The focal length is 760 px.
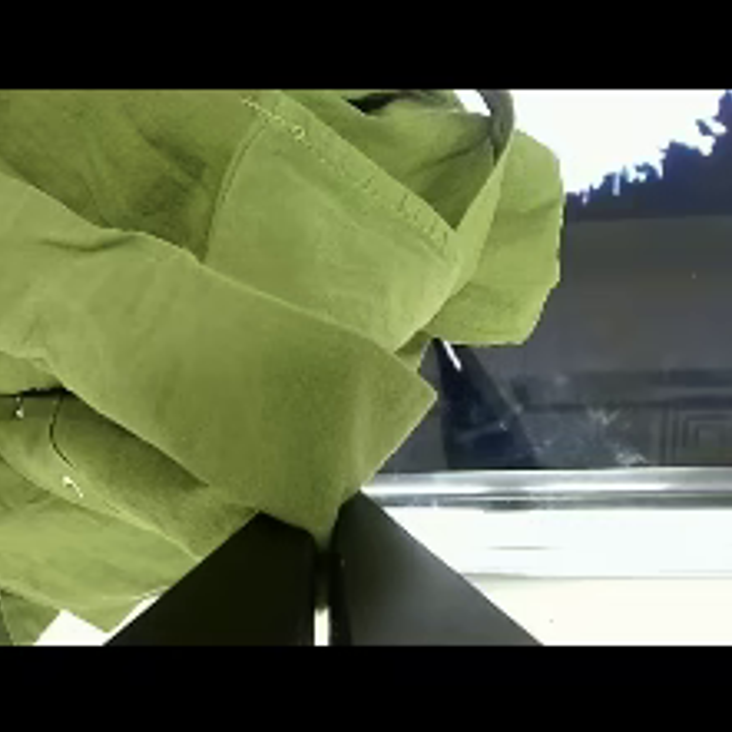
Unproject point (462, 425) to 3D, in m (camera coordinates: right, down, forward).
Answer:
(0.049, 0.030, 0.389)

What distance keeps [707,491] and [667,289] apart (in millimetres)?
107

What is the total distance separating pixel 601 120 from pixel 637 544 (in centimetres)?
21.2

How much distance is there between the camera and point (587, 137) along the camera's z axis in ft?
1.114

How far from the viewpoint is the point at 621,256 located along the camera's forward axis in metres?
0.358

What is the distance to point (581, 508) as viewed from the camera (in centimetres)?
39.9

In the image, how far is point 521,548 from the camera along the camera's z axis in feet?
1.339

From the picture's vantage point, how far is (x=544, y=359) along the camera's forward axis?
0.375 m

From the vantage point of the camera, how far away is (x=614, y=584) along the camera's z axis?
16.08 inches

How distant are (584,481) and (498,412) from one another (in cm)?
5.9

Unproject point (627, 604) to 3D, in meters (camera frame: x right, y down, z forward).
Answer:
(0.140, 0.128, 0.411)

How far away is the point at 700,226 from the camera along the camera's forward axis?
0.351 m

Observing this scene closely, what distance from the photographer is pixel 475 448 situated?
39.4 centimetres

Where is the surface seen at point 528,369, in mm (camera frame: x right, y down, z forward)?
(79, 2, 377)

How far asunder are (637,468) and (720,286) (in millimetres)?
96

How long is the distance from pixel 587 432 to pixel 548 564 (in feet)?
0.254

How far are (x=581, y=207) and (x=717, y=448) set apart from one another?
14.0cm

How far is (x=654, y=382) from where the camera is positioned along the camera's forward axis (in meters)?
0.377
